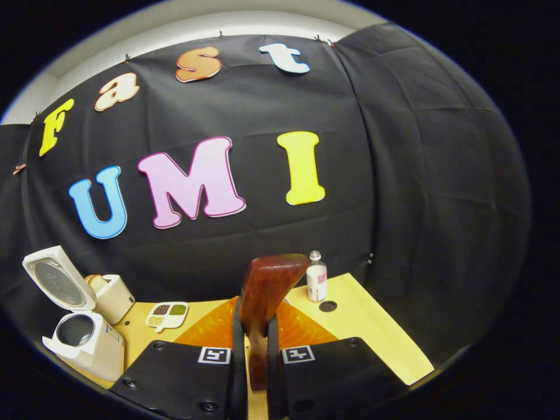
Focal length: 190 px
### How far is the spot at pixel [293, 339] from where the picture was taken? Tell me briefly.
It's about 74 millimetres away.

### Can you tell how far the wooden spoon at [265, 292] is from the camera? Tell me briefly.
About 80 millimetres from the camera.

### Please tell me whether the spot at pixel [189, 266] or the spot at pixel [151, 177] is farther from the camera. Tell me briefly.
the spot at pixel [189, 266]

